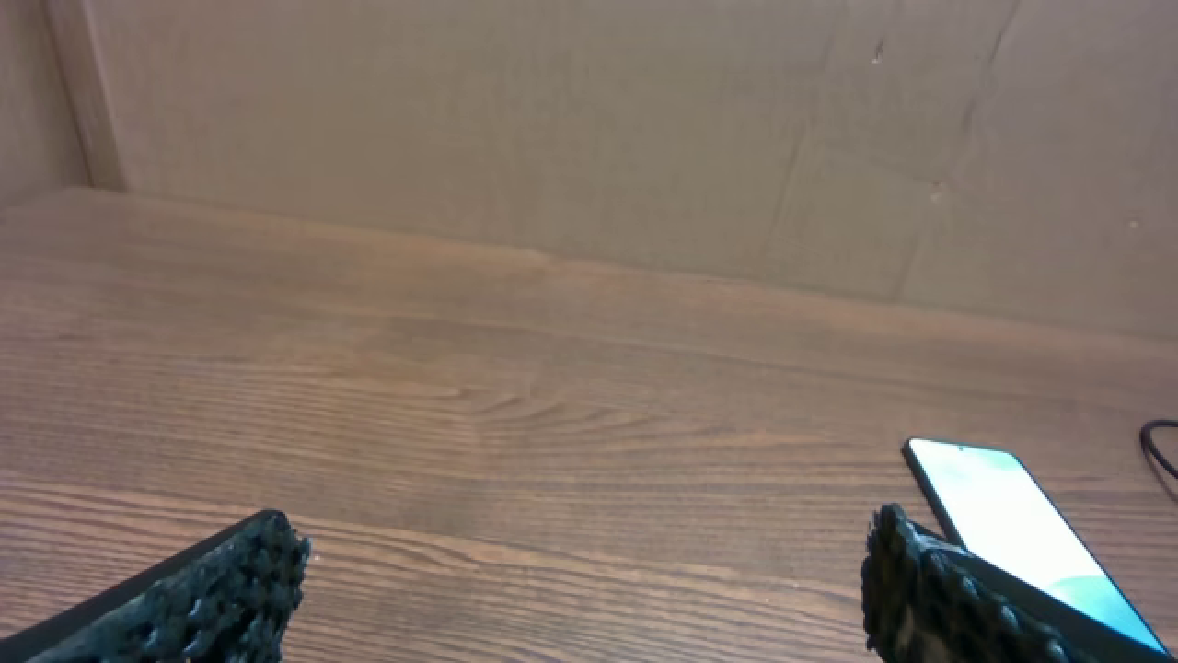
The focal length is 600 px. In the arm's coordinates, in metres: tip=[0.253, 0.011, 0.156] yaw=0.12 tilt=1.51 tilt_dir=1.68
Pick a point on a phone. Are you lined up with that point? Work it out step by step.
Phone: pixel (1000, 516)
Spot straight below the gripper: below the picture
Gap right in the picture ≈ 0.260 m
Gap up in the picture ≈ 0.179 m
Picture right, in the arm's axes = (cos(yaw), sin(yaw)) = (cos(0.12), sin(0.12)) = (0.993, 0.120)
Picture up, in the arm's axes = (-sin(yaw), cos(yaw)) = (-0.120, 0.993)
Move = gap right × picture right + gap up × picture up = 0.260 × (0.993, 0.120) + 0.179 × (-0.120, 0.993) = (0.237, 0.209) m
New position = tip + move = (0.253, 0.011) + (0.237, 0.209) = (0.490, 0.220) m
Distance to move = √(0.237² + 0.209²) = 0.316 m
Lined up (within 0.02 m)? 0.316 ≥ 0.02, so no
